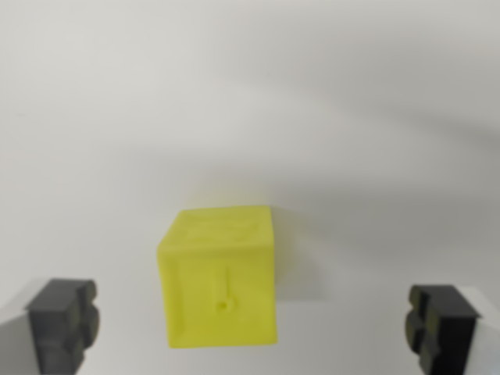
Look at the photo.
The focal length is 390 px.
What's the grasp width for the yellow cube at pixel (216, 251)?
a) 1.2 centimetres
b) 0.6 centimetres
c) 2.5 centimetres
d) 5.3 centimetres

d

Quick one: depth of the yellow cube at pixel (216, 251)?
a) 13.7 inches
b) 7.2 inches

b

